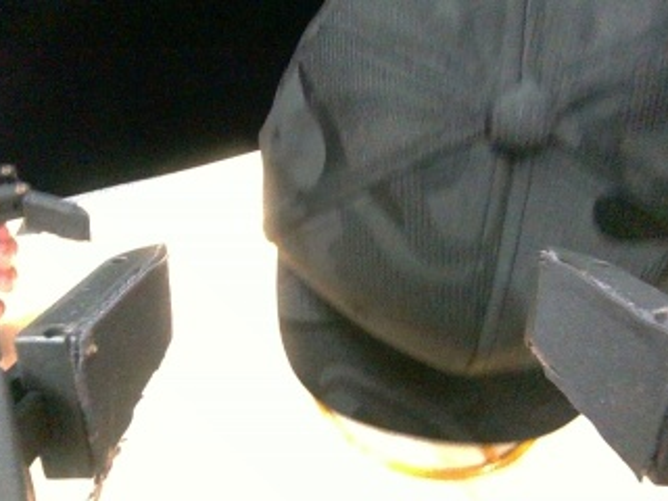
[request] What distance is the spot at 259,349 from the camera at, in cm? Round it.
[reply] approximately 31 centimeters
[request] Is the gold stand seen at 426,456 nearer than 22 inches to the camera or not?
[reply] yes
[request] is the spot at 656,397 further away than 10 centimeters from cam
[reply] no
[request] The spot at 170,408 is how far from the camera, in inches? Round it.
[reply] approximately 11 inches
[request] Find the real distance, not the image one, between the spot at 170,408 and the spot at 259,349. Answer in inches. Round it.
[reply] approximately 3 inches
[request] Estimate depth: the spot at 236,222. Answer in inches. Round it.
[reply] approximately 17 inches
